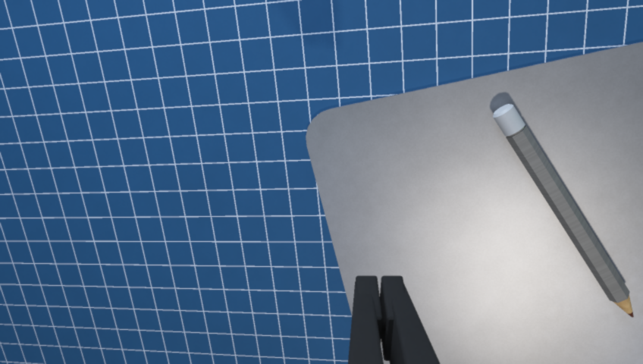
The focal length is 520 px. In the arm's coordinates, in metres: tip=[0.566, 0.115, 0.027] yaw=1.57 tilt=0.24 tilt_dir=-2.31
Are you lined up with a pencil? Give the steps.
Pencil: at (563, 206)
Where the gripper would land: (397, 180)
Offset right in the image ≈ 0.072 m
Offset up in the image ≈ -0.004 m
Image right, in the arm's axes = (cos(yaw), sin(yaw)) = (cos(1.57), sin(1.57)) = (0.001, 1.000)
Image up, in the arm's axes = (-sin(yaw), cos(yaw)) = (-1.000, 0.001)
Move = offset right × image right + offset up × image up = 0.072 × (0.001, 1.000) + (-0.004) × (-1.000, 0.001) = (0.004, 0.072) m
New position = tip + move = (0.566, 0.115) + (0.004, 0.072) = (0.570, 0.187) m
Length of the move = √(0.004² + 0.072²) = 0.072 m
Lined up (within 0.02 m)? 0.072 ≥ 0.02, so no
